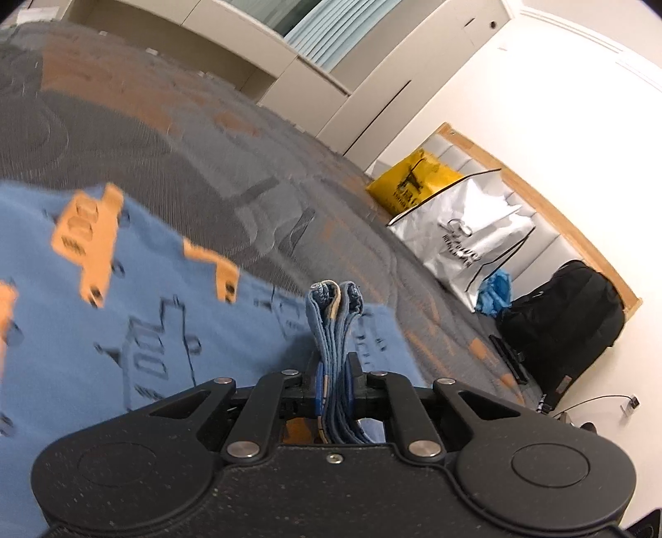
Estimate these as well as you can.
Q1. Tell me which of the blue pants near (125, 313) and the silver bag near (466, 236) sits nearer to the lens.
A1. the blue pants

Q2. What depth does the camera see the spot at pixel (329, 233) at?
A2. 0.468 m

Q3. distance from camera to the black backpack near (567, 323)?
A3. 0.709 m

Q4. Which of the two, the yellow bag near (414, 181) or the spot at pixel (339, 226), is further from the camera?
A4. the yellow bag near (414, 181)

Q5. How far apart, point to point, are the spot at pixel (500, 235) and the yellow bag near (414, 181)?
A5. 0.323 m

